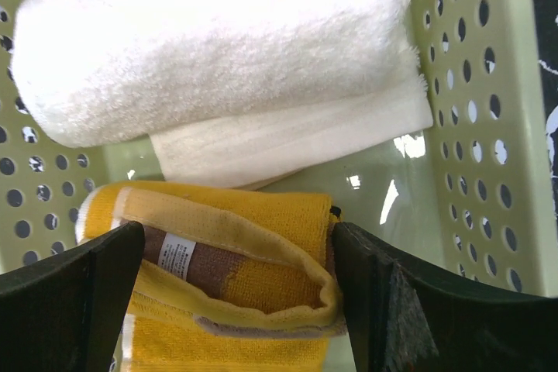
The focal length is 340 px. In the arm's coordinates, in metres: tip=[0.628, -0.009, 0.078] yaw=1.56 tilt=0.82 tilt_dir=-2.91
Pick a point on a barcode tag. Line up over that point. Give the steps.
Barcode tag: at (178, 247)
Where the gripper would land: (236, 228)
Offset right in the picture ~ -0.021 m
Offset up in the picture ~ -0.005 m
Picture right, in the arm's axes = (cos(yaw), sin(yaw)) = (cos(1.56), sin(1.56)) = (0.011, 1.000)
Picture up, in the arm's axes = (-sin(yaw), cos(yaw)) = (-1.000, 0.011)
Move = offset right * picture right + offset up * picture up = -0.021 * (0.011, 1.000) + (-0.005) * (-1.000, 0.011) = (0.005, -0.021) m
Target = tip + move = (0.628, -0.009) + (0.005, -0.021) = (0.633, -0.030) m
Distance to move = sqrt(0.005**2 + (-0.021)**2) = 0.022 m
Lined up before the move (within 0.02 m)? 0.022 >= 0.02, so no
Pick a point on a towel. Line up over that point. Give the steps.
Towel: at (267, 85)
Where the gripper would land: (236, 228)
Offset right in the picture ~ 0.012 m
Offset up in the picture ~ 0.062 m
Picture right, in the arm's axes = (cos(yaw), sin(yaw)) = (cos(1.56), sin(1.56)) = (0.011, 1.000)
Picture up, in the arm's axes = (-sin(yaw), cos(yaw)) = (-1.000, 0.011)
Move = offset right * picture right + offset up * picture up = 0.012 * (0.011, 1.000) + 0.062 * (-1.000, 0.011) = (-0.062, 0.013) m
Target = tip + move = (0.628, -0.009) + (-0.062, 0.013) = (0.566, 0.004) m
Distance to move = sqrt((-0.062)**2 + 0.013**2) = 0.063 m
Lined up before the move (within 0.02 m)? 0.063 >= 0.02, so no
